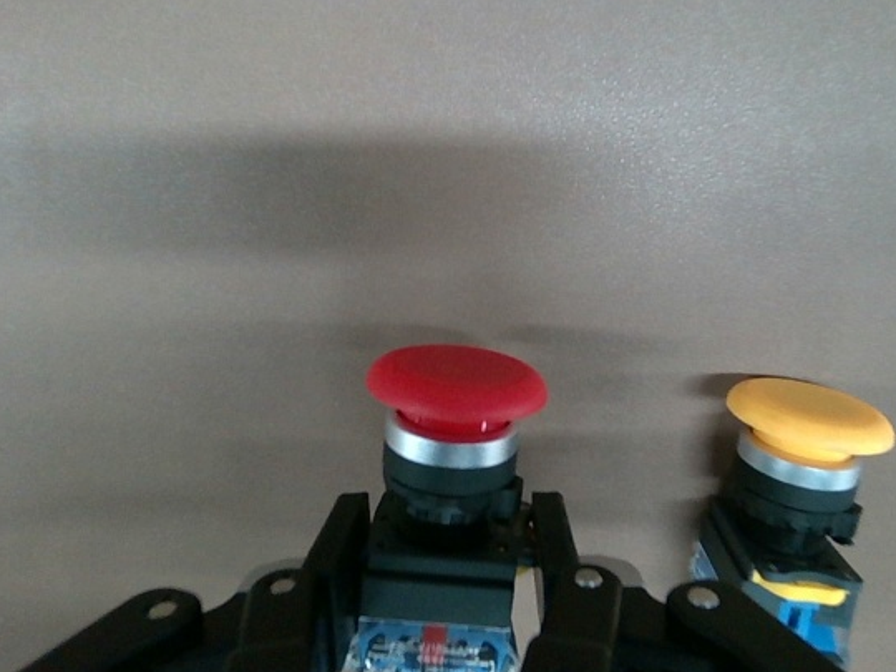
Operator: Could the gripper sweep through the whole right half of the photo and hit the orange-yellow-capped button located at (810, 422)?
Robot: yes
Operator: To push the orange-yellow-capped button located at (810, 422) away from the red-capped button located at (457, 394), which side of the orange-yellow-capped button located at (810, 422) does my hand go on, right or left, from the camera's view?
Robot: left
